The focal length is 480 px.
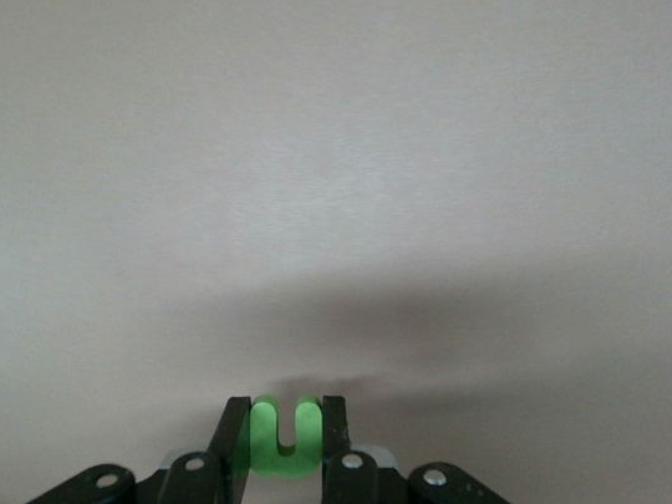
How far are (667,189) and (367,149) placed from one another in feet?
0.387

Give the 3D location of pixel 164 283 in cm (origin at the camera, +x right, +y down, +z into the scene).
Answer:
(-7.4, 1.3, 20.5)

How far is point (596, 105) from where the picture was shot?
0.193 meters

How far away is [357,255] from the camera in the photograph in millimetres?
200

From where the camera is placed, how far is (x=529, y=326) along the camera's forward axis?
19.6 cm

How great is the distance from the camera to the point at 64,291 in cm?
20.8

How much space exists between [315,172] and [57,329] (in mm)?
133

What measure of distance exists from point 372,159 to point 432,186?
0.087 ft

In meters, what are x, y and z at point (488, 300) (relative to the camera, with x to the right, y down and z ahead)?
(0.061, 0.019, 0.197)

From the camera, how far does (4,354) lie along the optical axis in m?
0.210

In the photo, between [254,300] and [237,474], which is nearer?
[237,474]

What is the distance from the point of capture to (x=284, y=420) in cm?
20.3

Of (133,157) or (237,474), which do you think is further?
(133,157)

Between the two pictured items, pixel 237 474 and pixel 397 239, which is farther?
pixel 397 239

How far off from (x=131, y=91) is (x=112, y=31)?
0.093 feet

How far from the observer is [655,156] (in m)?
0.192

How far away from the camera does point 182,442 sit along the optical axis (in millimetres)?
205

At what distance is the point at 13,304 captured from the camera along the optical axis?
0.209 metres

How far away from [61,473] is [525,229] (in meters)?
0.225

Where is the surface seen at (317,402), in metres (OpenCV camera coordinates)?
(-0.006, 0.048, 0.155)

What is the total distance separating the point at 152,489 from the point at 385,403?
107 millimetres
